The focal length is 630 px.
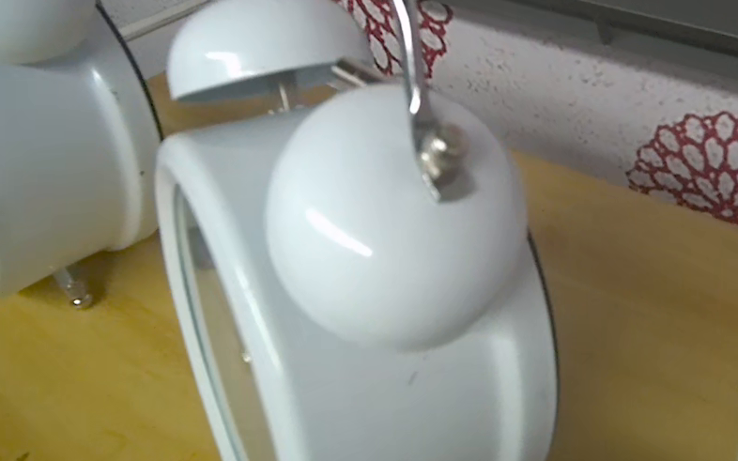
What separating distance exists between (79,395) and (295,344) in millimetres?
127

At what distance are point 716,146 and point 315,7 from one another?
0.414m

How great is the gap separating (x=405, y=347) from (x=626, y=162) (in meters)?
0.453

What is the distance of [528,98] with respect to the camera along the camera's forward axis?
0.519 metres

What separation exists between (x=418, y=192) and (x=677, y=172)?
44.8 centimetres

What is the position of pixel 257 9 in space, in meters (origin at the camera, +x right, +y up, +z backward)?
(-0.018, 0.035, -0.114)

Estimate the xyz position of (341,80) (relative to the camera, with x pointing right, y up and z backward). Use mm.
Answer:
(-4, 26, -118)

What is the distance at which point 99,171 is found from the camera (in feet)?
0.622

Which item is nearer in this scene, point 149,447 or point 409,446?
point 409,446

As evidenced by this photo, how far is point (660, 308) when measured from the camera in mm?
183

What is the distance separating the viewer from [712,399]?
6.23 inches

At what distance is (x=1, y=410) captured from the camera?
7.77 inches

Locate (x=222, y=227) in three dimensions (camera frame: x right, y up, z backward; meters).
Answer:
(-0.019, 0.001, -0.096)

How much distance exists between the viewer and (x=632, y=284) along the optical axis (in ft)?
0.628

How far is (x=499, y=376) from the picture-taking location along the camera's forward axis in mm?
97

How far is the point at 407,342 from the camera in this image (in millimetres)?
91

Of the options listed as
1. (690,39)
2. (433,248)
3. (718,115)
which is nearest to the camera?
(433,248)

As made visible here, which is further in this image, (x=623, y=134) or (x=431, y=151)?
(x=623, y=134)

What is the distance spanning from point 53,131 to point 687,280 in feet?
0.595

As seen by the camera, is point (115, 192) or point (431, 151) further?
point (115, 192)

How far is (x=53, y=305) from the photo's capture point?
22.4 cm

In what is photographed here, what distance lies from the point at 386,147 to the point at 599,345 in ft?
0.389

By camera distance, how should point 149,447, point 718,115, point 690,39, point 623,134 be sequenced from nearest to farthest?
point 149,447
point 690,39
point 718,115
point 623,134
